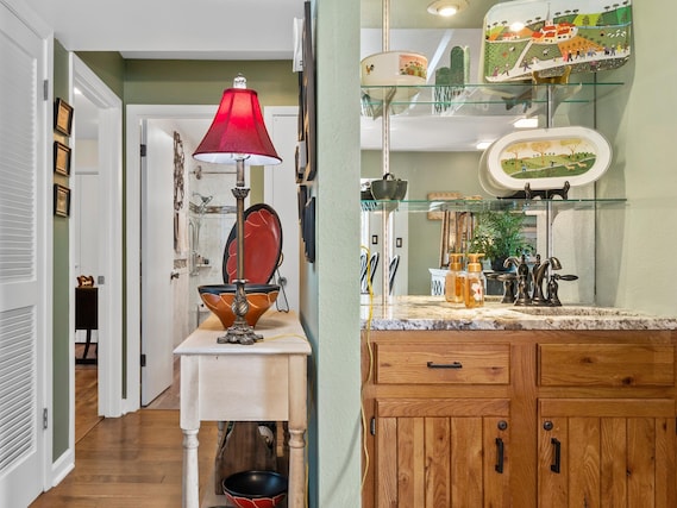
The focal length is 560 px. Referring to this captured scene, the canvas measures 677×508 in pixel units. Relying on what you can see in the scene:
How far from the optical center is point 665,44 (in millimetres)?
1936

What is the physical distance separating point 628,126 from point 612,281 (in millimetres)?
589

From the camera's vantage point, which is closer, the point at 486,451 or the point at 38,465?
the point at 486,451

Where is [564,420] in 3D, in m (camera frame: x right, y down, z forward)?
(0.72, 0.53, 1.82)

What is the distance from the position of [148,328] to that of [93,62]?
182 cm

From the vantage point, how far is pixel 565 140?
2180 mm

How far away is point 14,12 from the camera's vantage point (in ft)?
7.54

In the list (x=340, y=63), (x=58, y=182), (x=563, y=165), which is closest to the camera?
(x=340, y=63)

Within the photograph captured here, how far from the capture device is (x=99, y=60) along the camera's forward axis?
3.42 metres

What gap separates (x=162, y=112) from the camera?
3.93m

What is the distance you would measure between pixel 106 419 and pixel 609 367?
321cm

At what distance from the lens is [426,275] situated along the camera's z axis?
231 centimetres

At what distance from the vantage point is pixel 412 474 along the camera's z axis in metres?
1.79

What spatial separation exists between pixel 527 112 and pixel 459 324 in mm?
1014

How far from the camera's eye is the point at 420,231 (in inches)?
88.8

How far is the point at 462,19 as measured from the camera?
2.33 meters

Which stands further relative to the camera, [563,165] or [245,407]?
[563,165]

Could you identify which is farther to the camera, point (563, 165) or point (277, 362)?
point (563, 165)

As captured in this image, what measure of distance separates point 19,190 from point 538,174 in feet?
7.00

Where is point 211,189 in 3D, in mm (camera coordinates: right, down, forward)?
(-1566, -790, 6916)

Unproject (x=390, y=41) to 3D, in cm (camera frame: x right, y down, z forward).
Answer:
(21, -87, 230)

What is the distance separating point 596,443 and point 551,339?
1.19ft

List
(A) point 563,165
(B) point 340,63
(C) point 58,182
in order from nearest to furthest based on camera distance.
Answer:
(B) point 340,63, (A) point 563,165, (C) point 58,182
